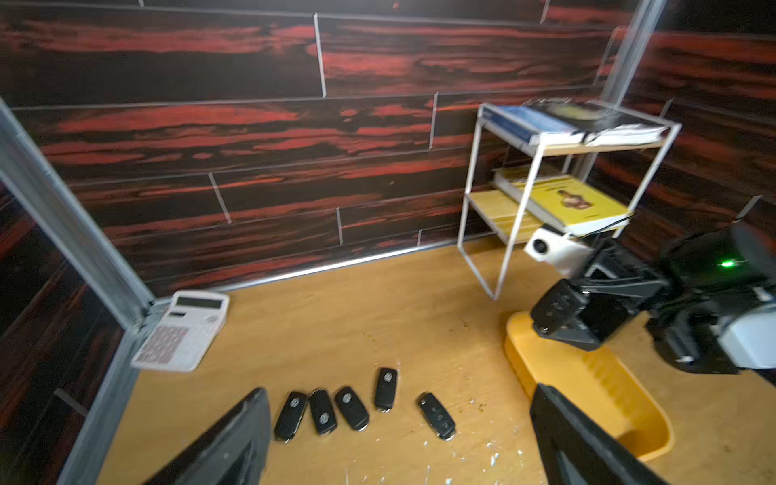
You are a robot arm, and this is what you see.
My fingers vs the black car key @ (x=437, y=416): how far apart, left to right (cm)? Roughly is fine. Number only. Count right as positive. -> +6
Robot self-check: advance 9 cm in gripper direction; still short of the black car key @ (x=437, y=416)? Write 1 for yes and 0 for no. -> 1
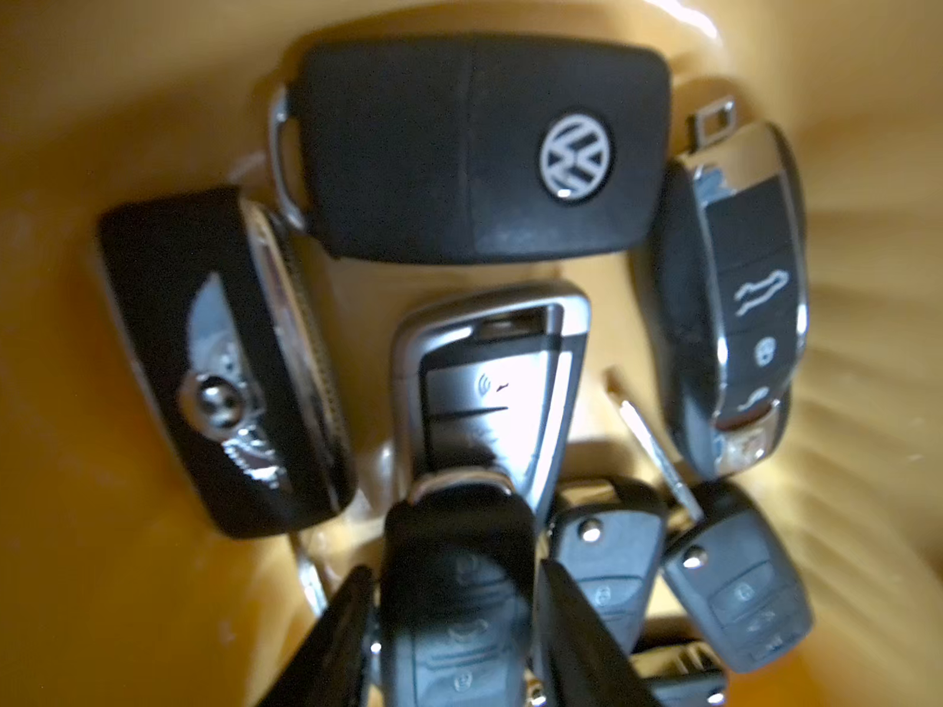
My fingers vs the black car key @ (x=609, y=514): how far apart, left to right (cm)? Roughly is fine. Number only. Use signs: + is right. -> +4
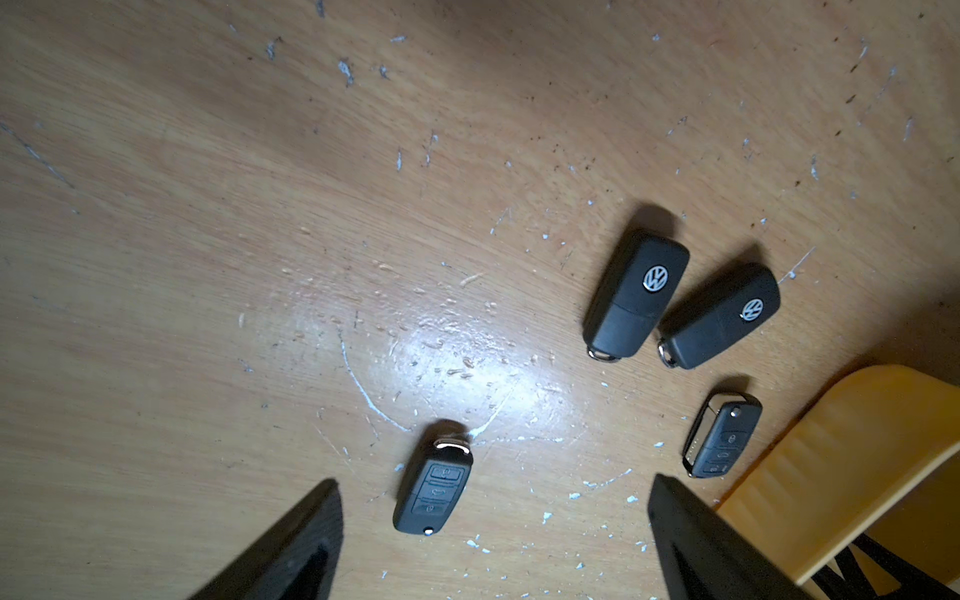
My fingers vs the black Volkswagen-badged car key @ (x=641, y=278): how far apart, left to right (cm)? Roughly is fine. Number only. Use signs: + is right. -> +7
